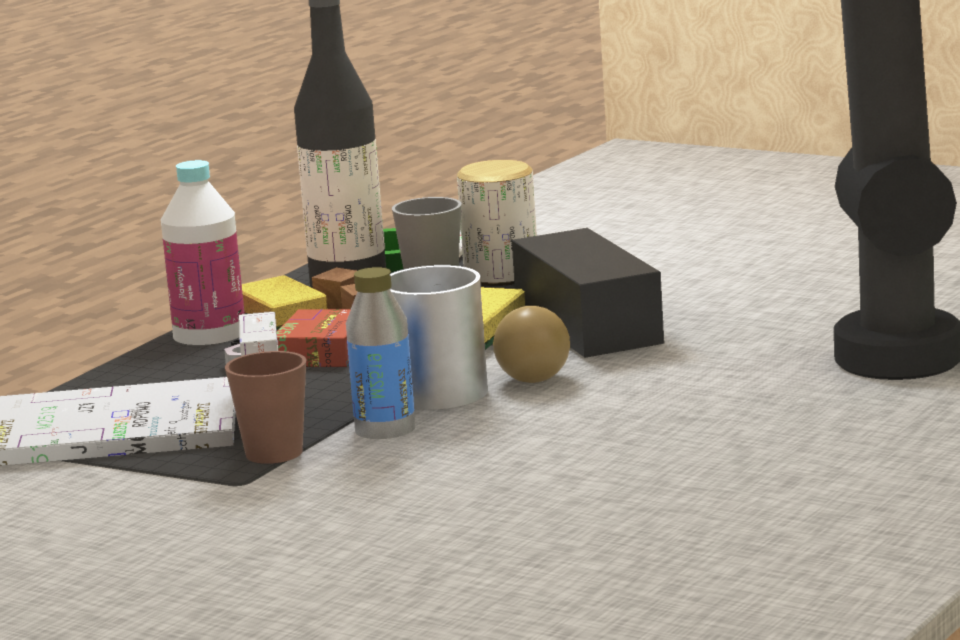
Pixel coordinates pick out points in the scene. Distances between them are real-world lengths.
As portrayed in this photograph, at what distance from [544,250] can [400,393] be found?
0.314 metres

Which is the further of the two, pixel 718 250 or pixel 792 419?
pixel 718 250

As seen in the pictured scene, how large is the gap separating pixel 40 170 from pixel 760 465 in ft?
13.145

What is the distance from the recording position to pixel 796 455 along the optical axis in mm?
2128

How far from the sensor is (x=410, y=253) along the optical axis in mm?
2582

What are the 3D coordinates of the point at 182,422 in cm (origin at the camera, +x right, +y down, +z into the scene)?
(-24.9, 8.6, 225.6)

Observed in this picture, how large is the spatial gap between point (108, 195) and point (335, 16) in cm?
315.9

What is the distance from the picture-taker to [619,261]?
243.5cm

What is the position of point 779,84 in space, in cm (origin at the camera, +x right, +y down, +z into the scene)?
(33.9, -26.7, 305.4)

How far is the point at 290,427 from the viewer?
2180mm

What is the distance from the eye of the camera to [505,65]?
21.815 ft

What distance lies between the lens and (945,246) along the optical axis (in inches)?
104.83

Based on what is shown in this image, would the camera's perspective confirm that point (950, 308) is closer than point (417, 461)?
No

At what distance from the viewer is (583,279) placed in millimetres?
2387

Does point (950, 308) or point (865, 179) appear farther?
point (950, 308)

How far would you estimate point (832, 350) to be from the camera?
93.48 inches

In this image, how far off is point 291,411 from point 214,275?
35.0cm
